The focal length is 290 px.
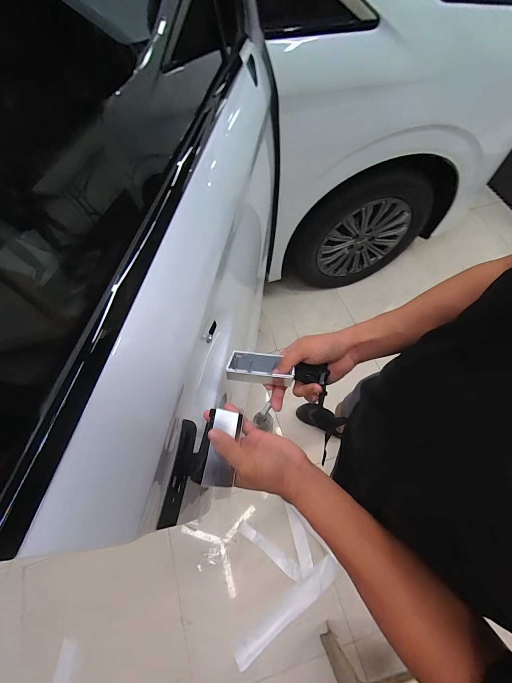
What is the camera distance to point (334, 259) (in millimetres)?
1492

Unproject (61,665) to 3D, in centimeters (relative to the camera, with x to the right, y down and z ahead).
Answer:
(-74.0, 123.0, 109.3)

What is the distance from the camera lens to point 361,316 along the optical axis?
70.56 inches

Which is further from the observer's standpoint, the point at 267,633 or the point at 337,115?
the point at 267,633

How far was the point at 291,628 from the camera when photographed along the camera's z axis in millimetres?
1053

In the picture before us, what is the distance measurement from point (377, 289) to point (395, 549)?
165.7 cm

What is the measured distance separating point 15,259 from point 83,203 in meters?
1.274

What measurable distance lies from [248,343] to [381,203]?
915 millimetres

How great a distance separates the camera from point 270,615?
1070 millimetres

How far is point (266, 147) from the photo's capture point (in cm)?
92.2

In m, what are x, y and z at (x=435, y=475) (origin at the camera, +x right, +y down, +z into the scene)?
(0.227, 0.170, 0.364)

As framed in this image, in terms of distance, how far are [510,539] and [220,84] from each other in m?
0.964

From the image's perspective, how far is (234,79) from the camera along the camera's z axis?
0.666 meters

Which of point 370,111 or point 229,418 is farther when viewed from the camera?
point 370,111

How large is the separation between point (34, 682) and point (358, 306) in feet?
7.648

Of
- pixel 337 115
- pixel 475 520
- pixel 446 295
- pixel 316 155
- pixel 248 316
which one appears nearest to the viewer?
pixel 475 520

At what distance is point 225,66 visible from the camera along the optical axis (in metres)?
0.627

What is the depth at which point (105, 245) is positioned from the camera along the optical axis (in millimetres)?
1674

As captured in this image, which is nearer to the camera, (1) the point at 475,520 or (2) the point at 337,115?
(1) the point at 475,520

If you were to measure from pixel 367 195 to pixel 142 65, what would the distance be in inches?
38.08

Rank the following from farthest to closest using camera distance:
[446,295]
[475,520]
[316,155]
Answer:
[316,155], [446,295], [475,520]

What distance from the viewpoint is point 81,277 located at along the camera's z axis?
1.325m

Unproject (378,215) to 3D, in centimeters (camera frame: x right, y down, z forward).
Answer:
(55.5, -57.0, 130.3)
